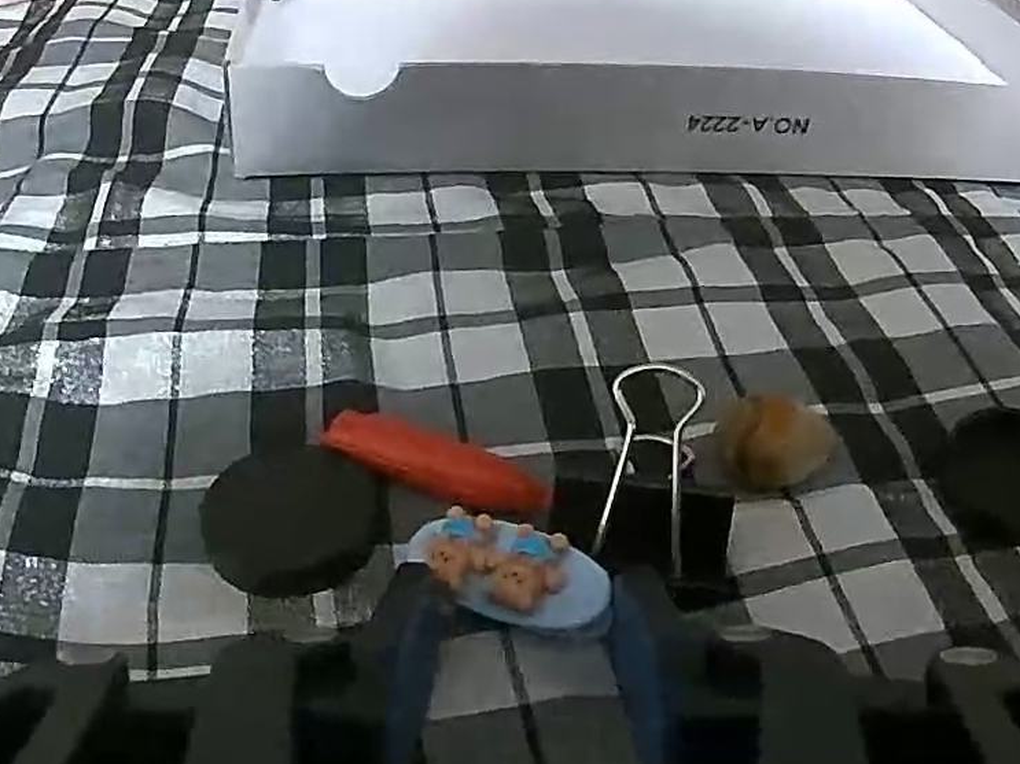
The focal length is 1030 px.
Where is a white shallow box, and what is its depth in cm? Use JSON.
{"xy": [459, 30], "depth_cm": 36.9}
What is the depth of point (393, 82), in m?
0.267
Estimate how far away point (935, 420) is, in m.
0.218
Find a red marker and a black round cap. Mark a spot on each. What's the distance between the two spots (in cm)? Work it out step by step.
Red marker: pixel (405, 451), depth ≈ 19.2 cm
Black round cap: pixel (291, 520), depth ≈ 18.1 cm
Offset in the image plane ≈ 2.3 cm
Depth offset = 19.2 - 18.1 = 1.1 cm
Straight-line distance = √(offset in the image plane² + depth offset²) = √(2.3² + 1.1²) = 2.5 cm
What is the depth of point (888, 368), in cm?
23.1
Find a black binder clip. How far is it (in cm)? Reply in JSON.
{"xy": [665, 527], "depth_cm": 18.4}
